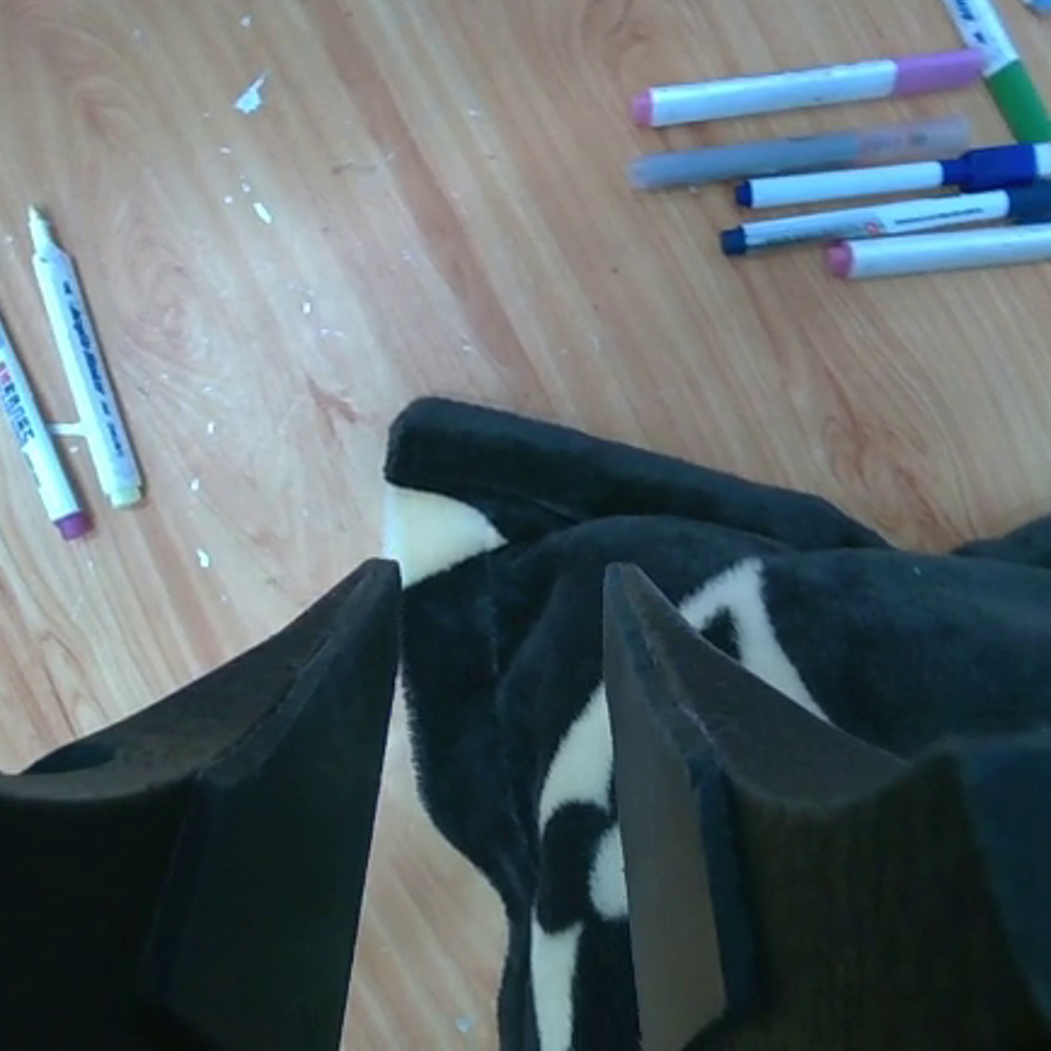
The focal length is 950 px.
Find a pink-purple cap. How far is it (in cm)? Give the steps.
Location: (952, 69)
Opposite edges: (897, 76), (981, 66)
Size in pixels = sqrt((981 - 897)**2 + (76 - 66)**2) = 85 px
Physical size ~ 3.0 cm
Depth = focal length * physical size / size in pixels = 950 * 3.0 / 85 = 33.5 cm
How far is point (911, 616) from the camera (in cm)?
23.1
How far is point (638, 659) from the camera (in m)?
0.104
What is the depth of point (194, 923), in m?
0.062
